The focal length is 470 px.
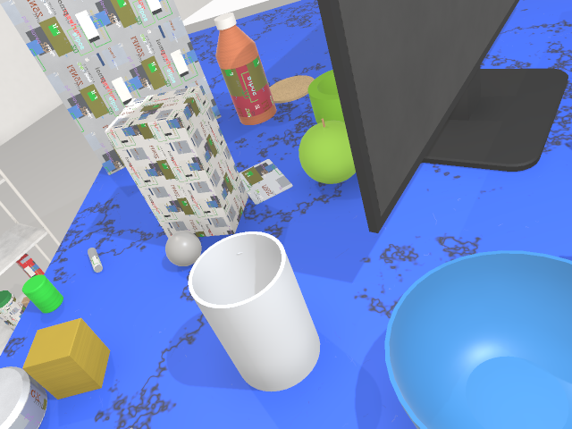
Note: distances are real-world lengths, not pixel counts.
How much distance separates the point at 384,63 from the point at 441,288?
172mm

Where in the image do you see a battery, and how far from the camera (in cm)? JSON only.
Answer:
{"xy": [95, 260], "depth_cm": 57.1}

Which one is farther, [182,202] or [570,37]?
[570,37]

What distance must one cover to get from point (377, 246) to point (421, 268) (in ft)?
0.175

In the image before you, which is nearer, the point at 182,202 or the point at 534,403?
the point at 534,403

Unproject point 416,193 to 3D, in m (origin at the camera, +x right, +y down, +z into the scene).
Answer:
(0.144, -0.023, 0.517)

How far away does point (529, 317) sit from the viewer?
13.66 inches

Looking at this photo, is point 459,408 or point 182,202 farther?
point 182,202

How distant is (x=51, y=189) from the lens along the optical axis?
2677 millimetres

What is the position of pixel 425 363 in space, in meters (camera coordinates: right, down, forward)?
(0.102, 0.109, 0.340)

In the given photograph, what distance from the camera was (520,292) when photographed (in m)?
0.348

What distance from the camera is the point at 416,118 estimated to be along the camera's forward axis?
408 millimetres

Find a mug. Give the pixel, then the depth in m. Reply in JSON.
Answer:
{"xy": [261, 322], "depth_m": 0.327}

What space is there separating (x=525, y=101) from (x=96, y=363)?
22.27 inches

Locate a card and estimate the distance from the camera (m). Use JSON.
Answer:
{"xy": [264, 181], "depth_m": 0.617}

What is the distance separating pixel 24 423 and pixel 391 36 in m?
0.437

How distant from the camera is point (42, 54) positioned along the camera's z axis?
25.06 inches

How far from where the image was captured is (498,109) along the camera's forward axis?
578 millimetres

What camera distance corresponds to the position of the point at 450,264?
0.345 meters

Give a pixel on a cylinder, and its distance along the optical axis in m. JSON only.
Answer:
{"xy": [43, 293], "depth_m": 0.520}

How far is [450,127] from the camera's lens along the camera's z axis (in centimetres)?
57.7
